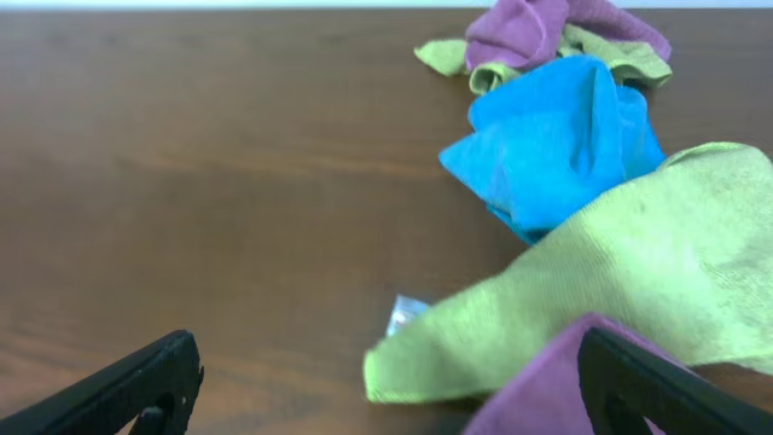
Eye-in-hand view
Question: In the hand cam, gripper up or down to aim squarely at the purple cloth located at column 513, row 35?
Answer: Up.

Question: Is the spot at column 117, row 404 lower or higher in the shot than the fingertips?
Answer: Lower.

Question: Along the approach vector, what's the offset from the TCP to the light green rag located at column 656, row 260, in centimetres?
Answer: 10.5 cm.

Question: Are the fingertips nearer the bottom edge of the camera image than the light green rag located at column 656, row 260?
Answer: Yes.

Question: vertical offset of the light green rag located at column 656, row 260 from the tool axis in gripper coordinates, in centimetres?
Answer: Down by 3.5 cm.

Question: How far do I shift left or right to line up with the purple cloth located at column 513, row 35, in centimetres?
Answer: Right by 11.3 cm.

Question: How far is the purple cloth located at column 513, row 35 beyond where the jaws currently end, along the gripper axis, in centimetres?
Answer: 30.7 cm.

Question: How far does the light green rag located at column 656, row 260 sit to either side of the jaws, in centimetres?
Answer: Right by 14.3 cm.

